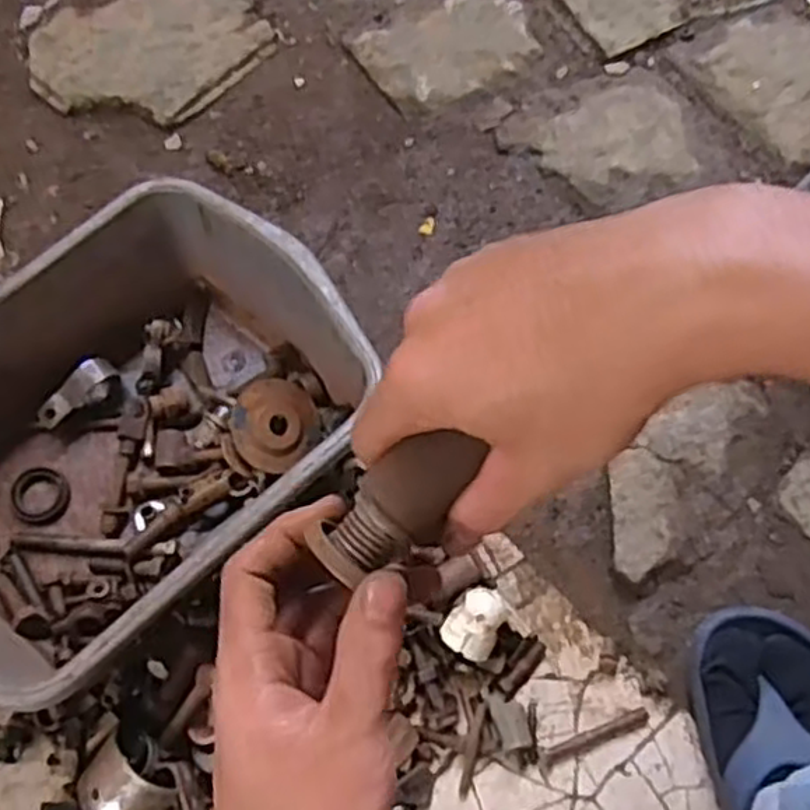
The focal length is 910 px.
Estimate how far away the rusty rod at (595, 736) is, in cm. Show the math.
Opposite edges: (541, 762), (647, 713)
True size ≈ 8.0 cm
Size in pixels = √((647 − 541)² + (762 − 713)²) = 117 px
Depth = focal length × true size / size in pixels = 910 × 8.0 / 117 = 62.2 cm
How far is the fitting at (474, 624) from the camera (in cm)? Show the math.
Opposite edges: (495, 589), (457, 653)
True size ≈ 5.0 cm
Size in pixels = √((495 − 457)² + (653 − 589)²) = 74 px
Depth = focal length × true size / size in pixels = 910 × 5.0 / 74 = 61.5 cm
